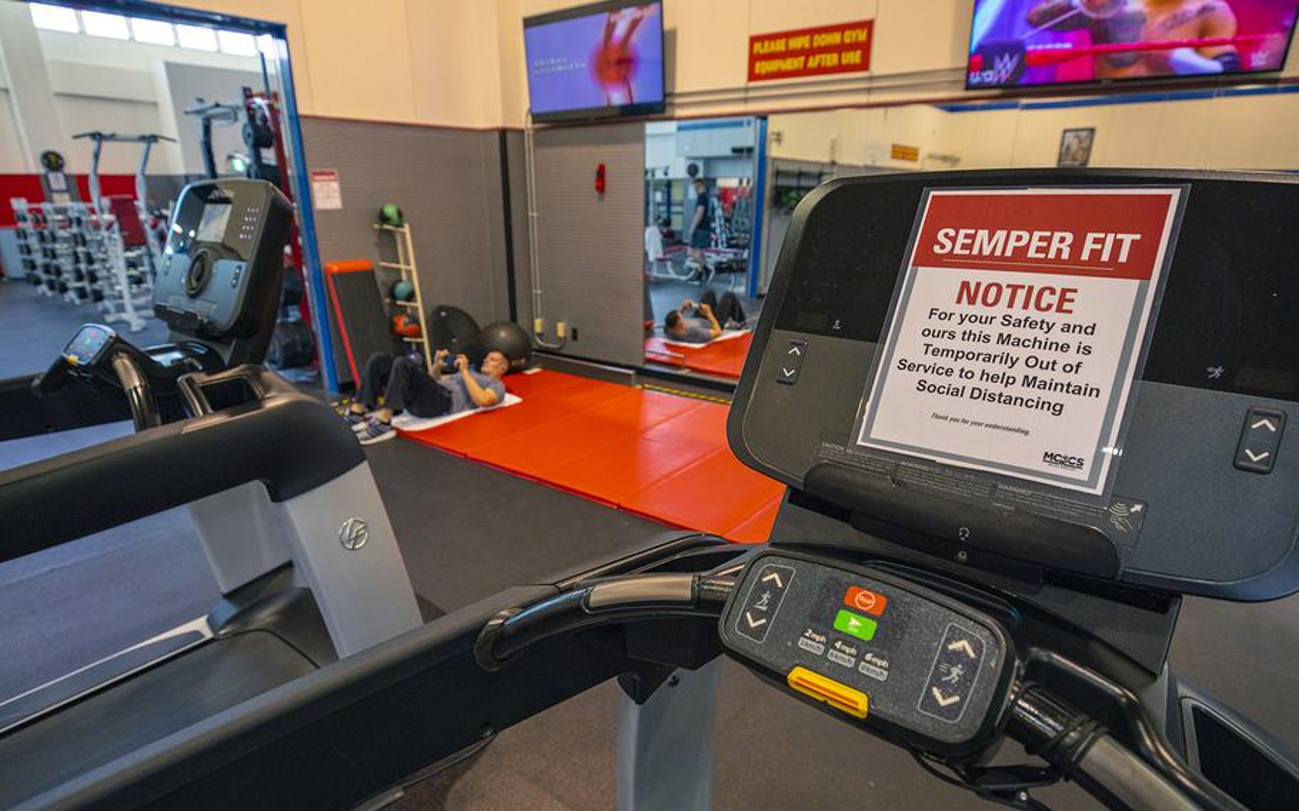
estimated width of the red warning sign at pixel (1022,330) = 0.223 metres
required jaw opening for the treadmill handlebar at pixel (600,611) = 0.037 metres
the treadmill console at pixel (872,651) length = 0.210 metres
farther of the red warning sign at pixel (1022,330) and the treadmill console at pixel (872,651) = The red warning sign
the treadmill handlebar at pixel (600,611) distance from viewpoint = 0.698 metres
the red warning sign at pixel (1022,330) distance from the treadmill console at pixel (872,651) = 0.298 metres
